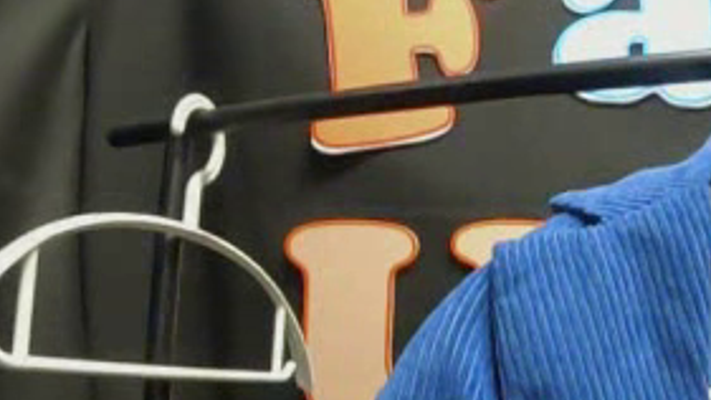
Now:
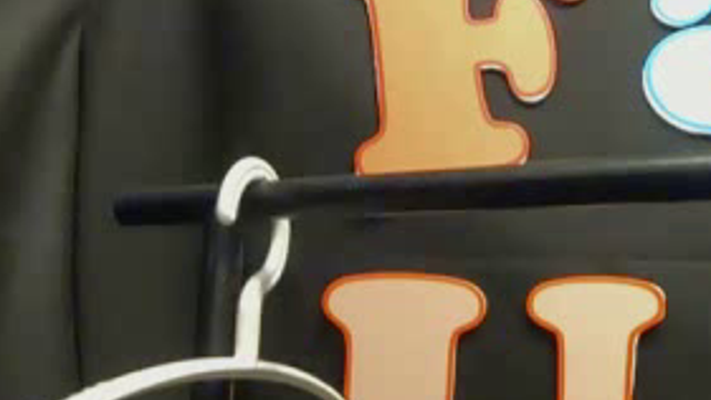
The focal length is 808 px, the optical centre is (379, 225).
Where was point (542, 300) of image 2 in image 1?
[464, 240]
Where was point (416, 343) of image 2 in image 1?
[360, 280]
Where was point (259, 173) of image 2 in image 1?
[201, 105]
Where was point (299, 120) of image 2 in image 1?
[266, 98]
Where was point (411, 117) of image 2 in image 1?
hidden
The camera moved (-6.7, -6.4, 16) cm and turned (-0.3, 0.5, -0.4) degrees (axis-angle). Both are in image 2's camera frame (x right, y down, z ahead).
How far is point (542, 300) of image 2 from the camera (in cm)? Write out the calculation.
Same point in image 1: (464, 240)
Lens distortion: too large to triangulate
Depth by eye: about 76.7 cm
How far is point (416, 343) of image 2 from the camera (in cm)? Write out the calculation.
Same point in image 1: (360, 280)
Lens distortion: too large to triangulate
Depth by eye: about 78.5 cm
